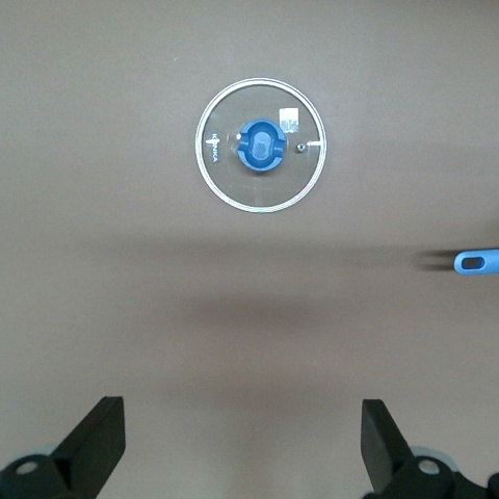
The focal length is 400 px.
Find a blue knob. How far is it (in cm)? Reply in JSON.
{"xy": [261, 148], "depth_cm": 48.8}
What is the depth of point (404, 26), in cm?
50.8
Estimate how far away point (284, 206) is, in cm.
55.0
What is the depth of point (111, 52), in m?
0.503
